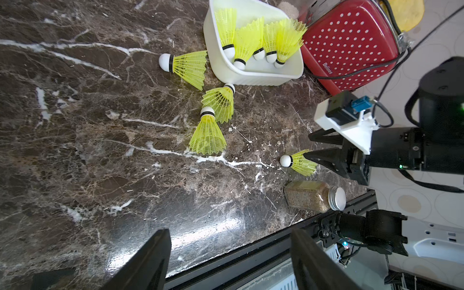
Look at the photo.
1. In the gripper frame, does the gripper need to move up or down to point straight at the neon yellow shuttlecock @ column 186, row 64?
up
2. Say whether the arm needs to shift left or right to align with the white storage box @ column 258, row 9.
right
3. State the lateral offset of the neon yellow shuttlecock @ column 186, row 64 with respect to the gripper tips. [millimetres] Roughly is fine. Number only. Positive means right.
-72
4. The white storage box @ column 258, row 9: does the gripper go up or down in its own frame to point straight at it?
up
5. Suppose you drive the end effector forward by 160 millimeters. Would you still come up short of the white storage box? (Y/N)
Y
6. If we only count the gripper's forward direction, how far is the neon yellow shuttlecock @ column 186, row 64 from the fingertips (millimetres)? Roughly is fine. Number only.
234
